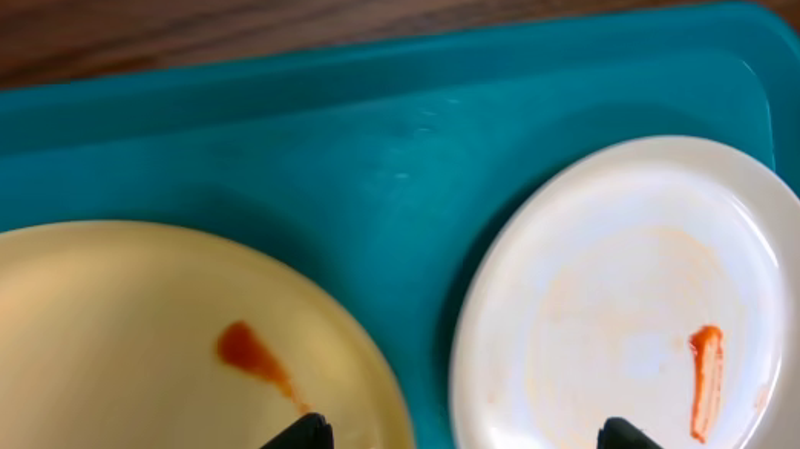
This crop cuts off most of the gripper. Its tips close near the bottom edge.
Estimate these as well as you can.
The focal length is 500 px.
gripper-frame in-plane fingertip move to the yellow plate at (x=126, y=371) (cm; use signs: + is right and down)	-11.6, +3.6
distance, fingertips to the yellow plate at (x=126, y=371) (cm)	13.8
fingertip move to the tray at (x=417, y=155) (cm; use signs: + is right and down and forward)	-1.8, -2.5, +12.1
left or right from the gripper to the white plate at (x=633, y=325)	right
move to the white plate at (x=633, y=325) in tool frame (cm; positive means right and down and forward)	+7.6, +5.0, +11.7
